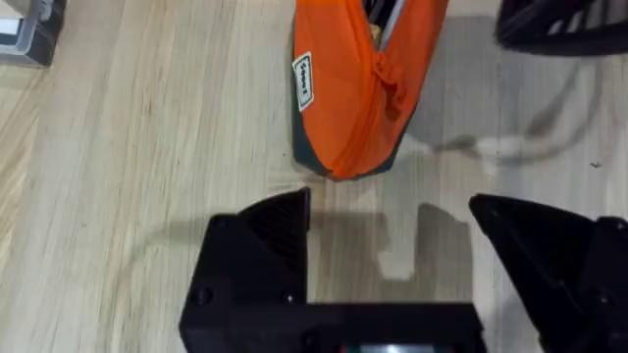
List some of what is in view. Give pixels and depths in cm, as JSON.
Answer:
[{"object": "orange bag", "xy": [358, 88], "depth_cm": 20.9}]

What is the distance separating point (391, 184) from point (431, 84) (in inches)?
3.72

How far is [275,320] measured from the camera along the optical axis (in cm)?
10.4

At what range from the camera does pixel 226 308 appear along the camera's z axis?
0.372 feet

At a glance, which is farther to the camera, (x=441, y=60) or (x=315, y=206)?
(x=441, y=60)

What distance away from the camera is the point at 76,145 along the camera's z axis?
0.921 feet

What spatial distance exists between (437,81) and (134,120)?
252 mm

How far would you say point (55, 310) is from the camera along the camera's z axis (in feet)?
0.854

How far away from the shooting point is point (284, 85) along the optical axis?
297mm

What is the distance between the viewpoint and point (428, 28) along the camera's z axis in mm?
224

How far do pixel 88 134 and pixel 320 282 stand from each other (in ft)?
0.708

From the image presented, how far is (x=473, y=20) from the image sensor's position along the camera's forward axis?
1.039 feet

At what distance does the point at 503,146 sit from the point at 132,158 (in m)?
0.302

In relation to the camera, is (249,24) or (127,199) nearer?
(127,199)

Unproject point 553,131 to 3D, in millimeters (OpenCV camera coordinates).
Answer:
(206, -41, 303)

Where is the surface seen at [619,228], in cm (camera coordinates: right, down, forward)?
(12.5, 2.0, 14.5)

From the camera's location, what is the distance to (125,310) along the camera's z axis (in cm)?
26.2
